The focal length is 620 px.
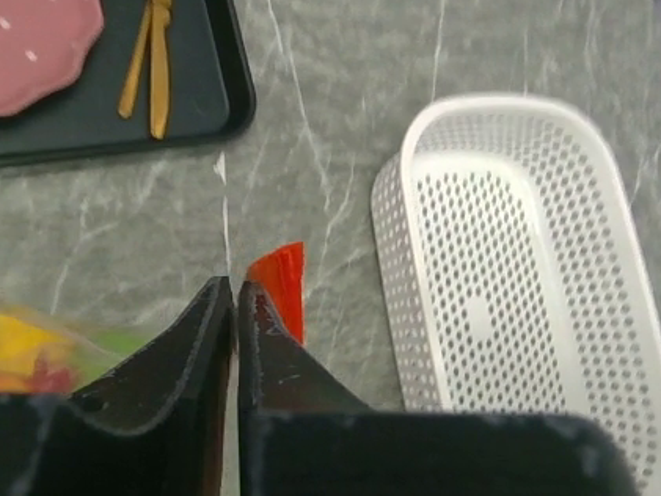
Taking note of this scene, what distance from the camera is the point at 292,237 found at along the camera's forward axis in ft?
1.654

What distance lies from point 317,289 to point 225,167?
12.5 cm

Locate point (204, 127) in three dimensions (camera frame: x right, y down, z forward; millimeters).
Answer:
(-101, -96, 480)

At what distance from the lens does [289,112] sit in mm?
524

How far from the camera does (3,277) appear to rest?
0.392 metres

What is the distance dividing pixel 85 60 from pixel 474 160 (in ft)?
1.201

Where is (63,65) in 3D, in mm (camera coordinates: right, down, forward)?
(-191, -131, 416)

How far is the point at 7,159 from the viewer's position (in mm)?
395

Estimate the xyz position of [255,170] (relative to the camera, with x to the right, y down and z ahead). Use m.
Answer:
(-0.062, -0.064, 0.498)

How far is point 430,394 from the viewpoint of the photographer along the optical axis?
45.7 cm

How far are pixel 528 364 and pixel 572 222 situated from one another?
0.141 m

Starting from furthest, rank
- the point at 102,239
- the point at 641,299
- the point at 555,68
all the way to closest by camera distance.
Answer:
1. the point at 555,68
2. the point at 641,299
3. the point at 102,239

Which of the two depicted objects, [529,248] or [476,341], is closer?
[476,341]

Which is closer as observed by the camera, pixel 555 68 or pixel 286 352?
pixel 286 352

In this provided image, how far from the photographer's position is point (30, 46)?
0.413 metres

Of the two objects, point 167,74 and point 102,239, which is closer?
point 102,239

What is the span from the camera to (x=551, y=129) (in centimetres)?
57.5

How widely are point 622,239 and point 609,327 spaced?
0.266 feet

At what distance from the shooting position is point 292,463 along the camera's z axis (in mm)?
33

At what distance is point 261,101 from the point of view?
0.512 metres

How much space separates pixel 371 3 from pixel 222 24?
0.556 feet

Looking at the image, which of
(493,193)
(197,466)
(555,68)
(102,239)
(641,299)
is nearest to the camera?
(197,466)

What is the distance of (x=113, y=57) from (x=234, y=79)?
97 millimetres
